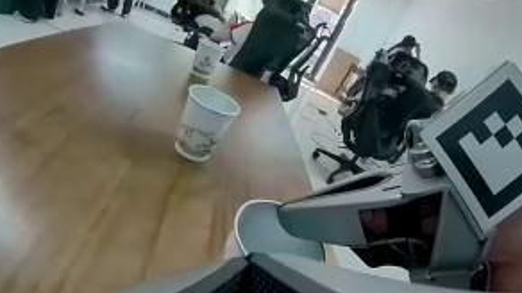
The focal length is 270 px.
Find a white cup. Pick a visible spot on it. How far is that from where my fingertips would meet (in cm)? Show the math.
Where the fingertips would meet: pixel (268, 236), depth ≈ 11.0 cm
White cup: pixel (210, 111), depth ≈ 33.3 cm
Forward = object depth - fingertip depth = 33.3 - 11.0 = 22.3 cm
Right of the fingertips ≈ -5.8 cm
Down from the fingertips ≈ -5.4 cm
Total distance = √(forward² + right² + down²) = √(22.3² + (-5.8)² + (-5.4)²) = 23.7 cm
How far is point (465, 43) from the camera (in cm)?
318.6
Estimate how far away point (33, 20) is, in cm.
226.5
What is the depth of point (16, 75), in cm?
32.8
